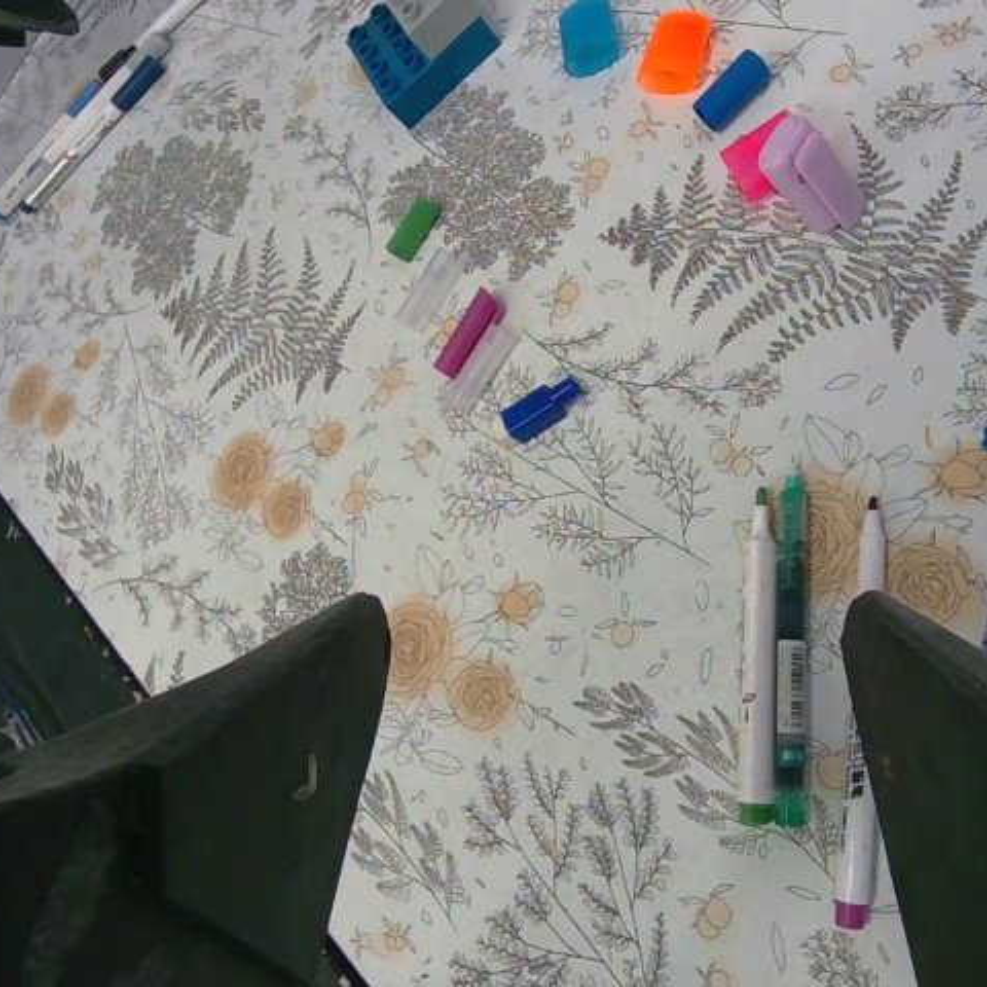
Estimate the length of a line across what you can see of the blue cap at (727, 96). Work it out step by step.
True size ≈ 3.4 cm
Opposite edges: (702, 122), (764, 59)
Apparent size = √((764 − 702)² + (122 − 59)²) = 88 px
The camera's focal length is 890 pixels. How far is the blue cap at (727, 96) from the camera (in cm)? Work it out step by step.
Depth = focal length × true size / apparent size = 890 × 3.4 / 88 = 34.4 cm
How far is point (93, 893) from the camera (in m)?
0.067
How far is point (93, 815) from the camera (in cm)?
6.7
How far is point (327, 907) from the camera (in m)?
0.120
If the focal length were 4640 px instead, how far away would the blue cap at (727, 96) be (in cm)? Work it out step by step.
Depth = focal length × true size / apparent size = 4640 × 3.4 / 88 = 179.3 cm
